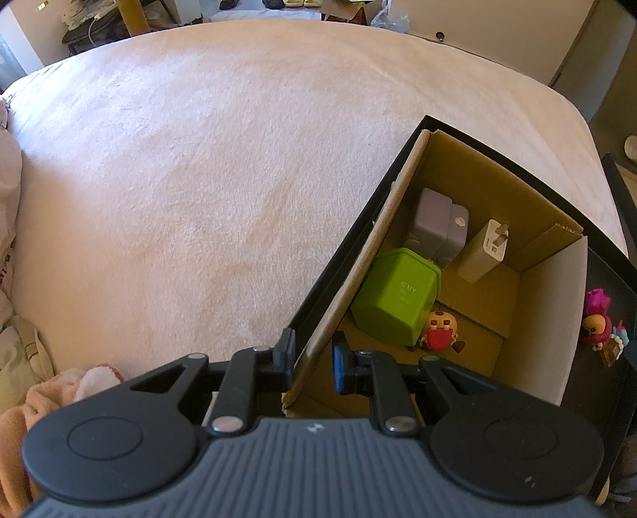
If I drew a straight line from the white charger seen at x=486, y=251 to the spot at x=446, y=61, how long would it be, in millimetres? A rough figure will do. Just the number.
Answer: 354
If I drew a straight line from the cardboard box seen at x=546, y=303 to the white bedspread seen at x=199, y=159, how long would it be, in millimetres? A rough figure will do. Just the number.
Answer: 326
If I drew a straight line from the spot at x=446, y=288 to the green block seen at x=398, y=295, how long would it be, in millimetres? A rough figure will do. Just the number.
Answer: 68
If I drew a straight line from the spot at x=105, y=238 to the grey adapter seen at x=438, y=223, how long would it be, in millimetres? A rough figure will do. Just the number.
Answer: 294
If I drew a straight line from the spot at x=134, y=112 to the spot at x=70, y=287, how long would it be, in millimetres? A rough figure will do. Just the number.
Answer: 245
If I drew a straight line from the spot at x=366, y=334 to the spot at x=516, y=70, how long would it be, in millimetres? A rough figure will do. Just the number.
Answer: 1514
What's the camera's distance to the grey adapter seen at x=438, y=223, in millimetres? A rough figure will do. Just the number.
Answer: 189
